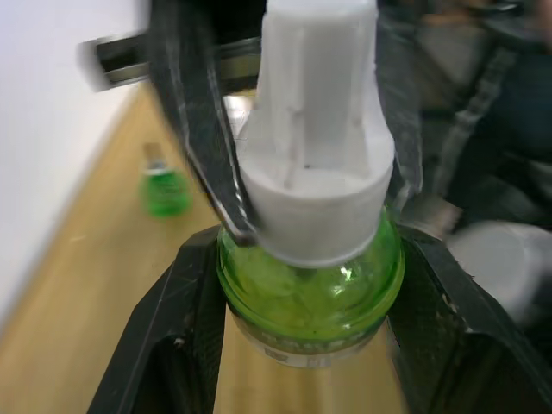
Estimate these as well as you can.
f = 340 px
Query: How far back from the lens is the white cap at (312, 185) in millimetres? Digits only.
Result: 52
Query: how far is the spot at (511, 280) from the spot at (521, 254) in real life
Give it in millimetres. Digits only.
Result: 25
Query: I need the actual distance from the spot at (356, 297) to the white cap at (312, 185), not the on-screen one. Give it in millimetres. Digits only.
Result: 27
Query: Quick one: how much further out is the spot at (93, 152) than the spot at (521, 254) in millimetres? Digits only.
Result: 145
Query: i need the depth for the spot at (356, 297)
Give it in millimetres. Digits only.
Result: 66
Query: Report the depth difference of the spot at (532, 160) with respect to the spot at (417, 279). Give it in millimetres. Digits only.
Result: 768
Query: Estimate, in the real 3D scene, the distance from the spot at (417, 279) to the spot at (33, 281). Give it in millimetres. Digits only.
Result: 338
